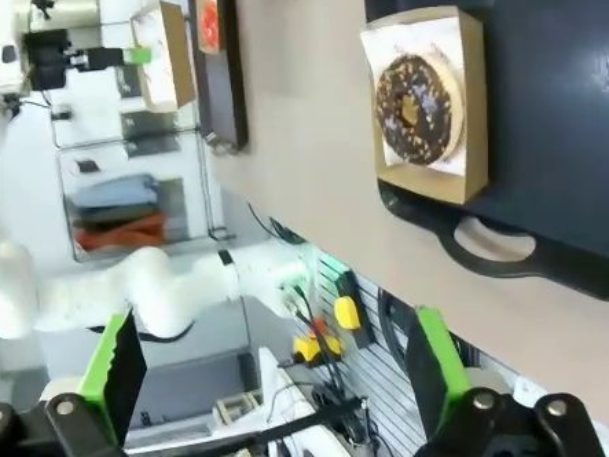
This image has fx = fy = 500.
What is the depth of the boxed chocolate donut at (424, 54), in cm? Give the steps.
True size ~ 14.7 cm
Edges: (420, 10), (433, 197)
Size in the image = sqrt((433 - 420)**2 + (197 - 10)**2) = 187 px
Distance = focal length * true size / size in the image = 500 * 14.7 / 187 = 39.3 cm
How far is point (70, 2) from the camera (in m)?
3.826
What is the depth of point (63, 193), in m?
4.058
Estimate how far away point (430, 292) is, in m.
0.460
